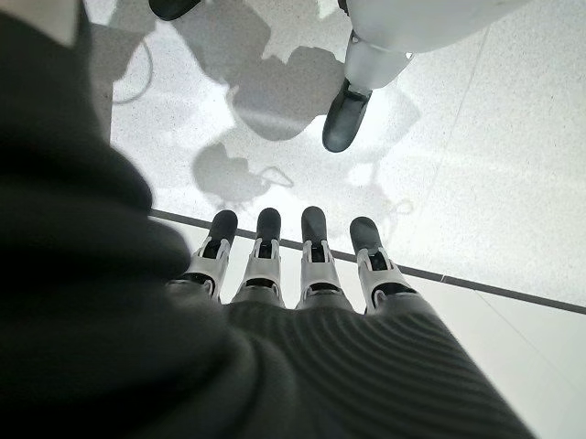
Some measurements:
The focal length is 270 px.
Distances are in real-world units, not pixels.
Measure the straight-line distance from the spot at <473, 58> to the spot at <417, 154>. Reply in plain English.
~18.3 cm
Camera distance of the spot at <473, 58>? Reply in plain English.
47.8 cm from the camera.
Give me the direct distance from the spot at <254, 86> to the spot at <384, 143>. Reply in plain English.
About 27.4 cm apart.
depth from camera for the spot at <417, 154>
Reply in plain English.
I'd estimate 53.2 cm.
Find the real distance, not the image one, between the spot at <195, 86> and the spot at <307, 79>. Reply in plain English.
Around 21.5 cm, point to point.
Looking at this photo, what's the depth of the spot at <195, 86>? Reply in plain English.
About 53.0 cm.
Camera distance of the spot at <307, 79>? Reply in plain English.
Maybe 50.9 cm.
